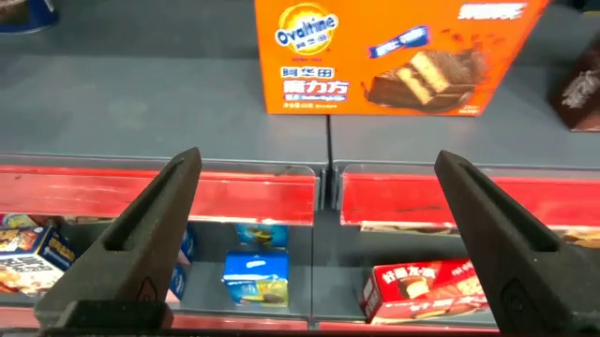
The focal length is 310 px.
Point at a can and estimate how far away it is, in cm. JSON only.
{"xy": [28, 15], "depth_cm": 35.7}
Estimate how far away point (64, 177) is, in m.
0.24
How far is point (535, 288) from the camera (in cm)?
7.1
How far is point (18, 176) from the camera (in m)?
0.24
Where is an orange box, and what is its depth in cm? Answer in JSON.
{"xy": [378, 56], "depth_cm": 23.3}
